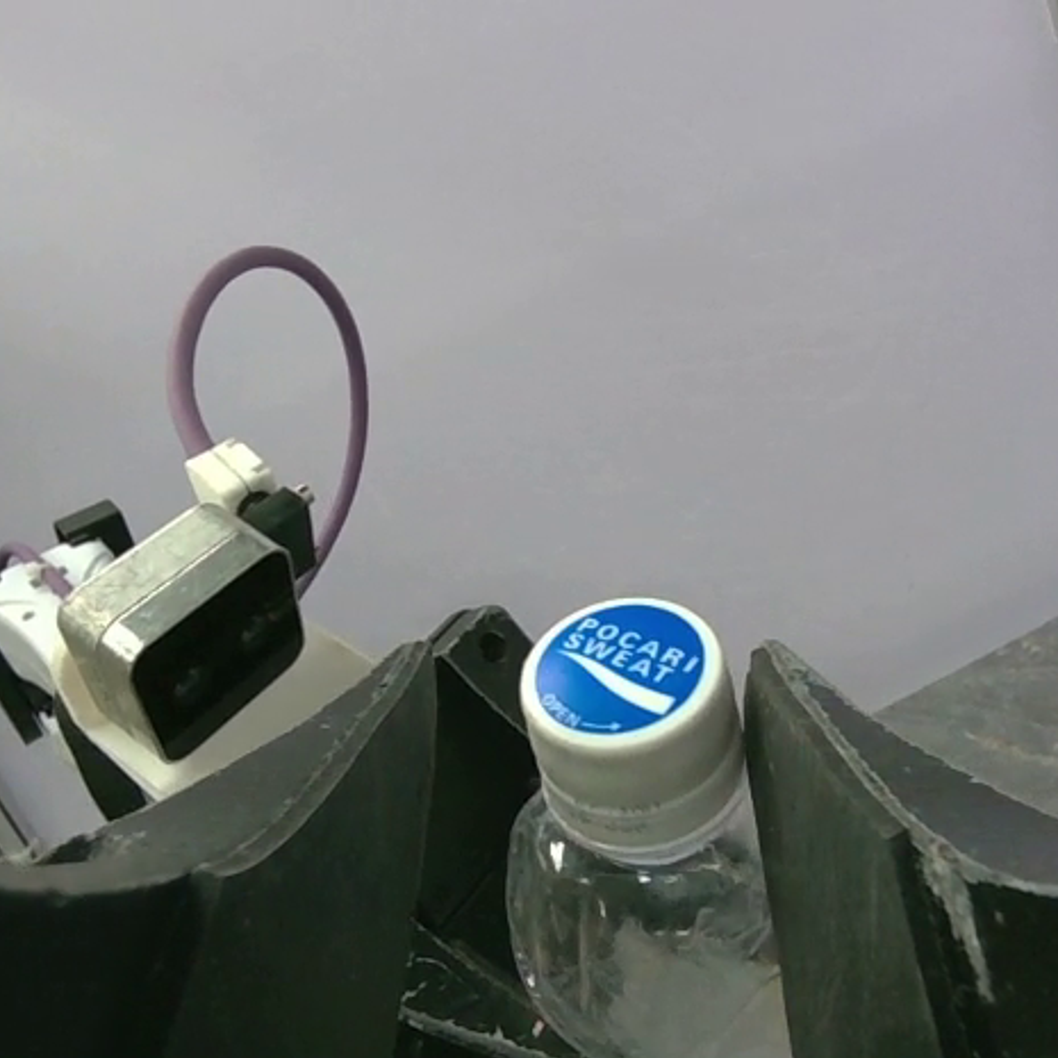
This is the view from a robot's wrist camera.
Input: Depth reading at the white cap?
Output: 13.2 cm.
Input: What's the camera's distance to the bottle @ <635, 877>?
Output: 14.1 cm.
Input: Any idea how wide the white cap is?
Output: 2.8 cm.
